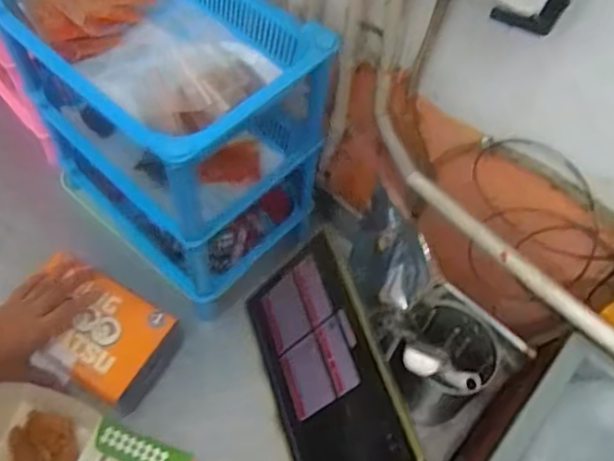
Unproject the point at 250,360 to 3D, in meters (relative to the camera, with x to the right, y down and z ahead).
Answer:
(-0.070, 0.155, 0.719)

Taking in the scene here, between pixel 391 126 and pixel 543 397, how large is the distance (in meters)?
0.32

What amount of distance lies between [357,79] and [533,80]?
20.8 cm

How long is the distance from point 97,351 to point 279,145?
304 millimetres

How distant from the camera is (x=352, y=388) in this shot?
0.61m

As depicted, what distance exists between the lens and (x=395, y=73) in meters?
0.63

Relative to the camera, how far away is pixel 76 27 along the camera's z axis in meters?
0.54

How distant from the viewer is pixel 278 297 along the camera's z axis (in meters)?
0.71

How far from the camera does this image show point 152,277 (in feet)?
2.48

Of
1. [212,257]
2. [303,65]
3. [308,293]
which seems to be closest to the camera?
[303,65]

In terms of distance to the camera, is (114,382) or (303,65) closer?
(303,65)

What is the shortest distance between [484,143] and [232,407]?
40.7cm

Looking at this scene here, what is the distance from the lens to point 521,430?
0.59m

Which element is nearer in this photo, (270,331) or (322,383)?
(322,383)

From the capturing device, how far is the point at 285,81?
0.50m

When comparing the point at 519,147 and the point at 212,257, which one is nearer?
the point at 519,147

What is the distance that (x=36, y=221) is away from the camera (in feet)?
2.62

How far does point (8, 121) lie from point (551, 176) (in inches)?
29.02

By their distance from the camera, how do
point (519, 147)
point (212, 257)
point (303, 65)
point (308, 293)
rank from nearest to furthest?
point (303, 65) → point (519, 147) → point (308, 293) → point (212, 257)

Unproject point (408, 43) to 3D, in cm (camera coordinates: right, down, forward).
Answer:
(10.0, -18.8, 59.8)

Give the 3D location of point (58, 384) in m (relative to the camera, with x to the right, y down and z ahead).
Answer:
(-0.276, 0.170, 0.644)

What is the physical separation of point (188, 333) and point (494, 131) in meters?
0.42

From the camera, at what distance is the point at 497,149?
63.5 centimetres
